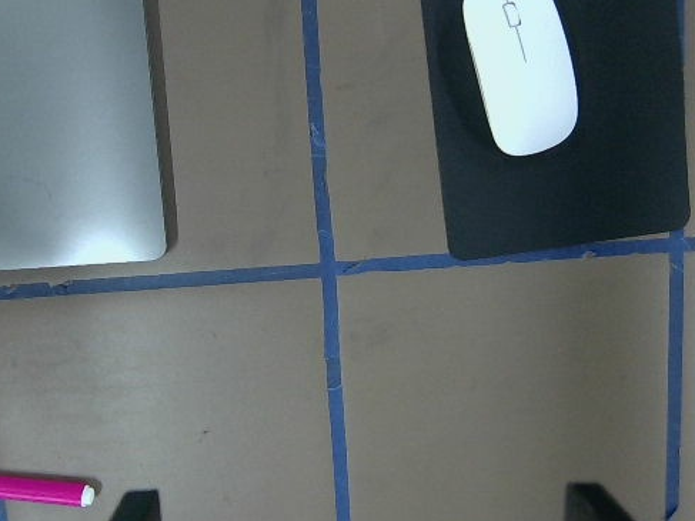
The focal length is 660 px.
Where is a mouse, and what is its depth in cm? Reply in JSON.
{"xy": [520, 62], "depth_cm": 40.6}
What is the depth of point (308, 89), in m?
0.43
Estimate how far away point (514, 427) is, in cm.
46.8
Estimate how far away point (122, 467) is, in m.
0.47
